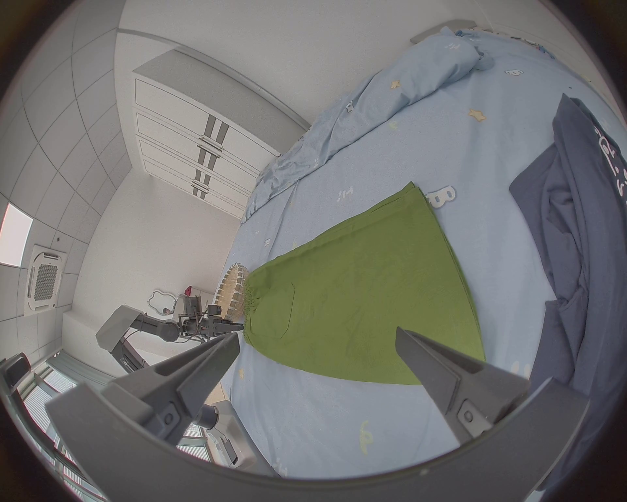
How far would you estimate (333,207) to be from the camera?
42.0 centimetres

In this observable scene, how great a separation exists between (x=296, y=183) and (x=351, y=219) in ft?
1.465

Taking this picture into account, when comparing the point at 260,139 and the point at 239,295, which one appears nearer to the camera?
the point at 239,295

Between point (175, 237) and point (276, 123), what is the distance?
8.174ft

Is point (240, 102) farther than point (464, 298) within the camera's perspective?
Yes

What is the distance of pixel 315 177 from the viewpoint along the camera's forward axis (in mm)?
580

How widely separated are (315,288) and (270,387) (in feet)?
0.864

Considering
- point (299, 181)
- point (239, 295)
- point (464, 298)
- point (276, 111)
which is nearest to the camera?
point (464, 298)

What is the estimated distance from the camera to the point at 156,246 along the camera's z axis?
2272 millimetres

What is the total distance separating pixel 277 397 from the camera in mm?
293

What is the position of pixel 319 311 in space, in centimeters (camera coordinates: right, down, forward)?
(1.2, 10.3, 28.5)

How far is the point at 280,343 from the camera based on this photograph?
31.1 centimetres

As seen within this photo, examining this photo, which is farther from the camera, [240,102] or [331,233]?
[240,102]

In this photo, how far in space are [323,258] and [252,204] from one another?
0.916m

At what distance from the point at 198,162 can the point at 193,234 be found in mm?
1520

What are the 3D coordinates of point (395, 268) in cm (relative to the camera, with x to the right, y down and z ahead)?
(11.6, 2.3, 22.2)

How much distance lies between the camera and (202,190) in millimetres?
1937

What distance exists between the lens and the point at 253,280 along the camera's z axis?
468 millimetres

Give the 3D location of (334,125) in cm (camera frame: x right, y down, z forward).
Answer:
(7.9, -45.6, 51.9)

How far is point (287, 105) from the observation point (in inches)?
49.10

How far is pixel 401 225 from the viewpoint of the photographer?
0.777 ft

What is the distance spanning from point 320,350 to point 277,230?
19.07 inches

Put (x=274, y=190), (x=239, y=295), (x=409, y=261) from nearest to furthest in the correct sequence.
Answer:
1. (x=409, y=261)
2. (x=239, y=295)
3. (x=274, y=190)
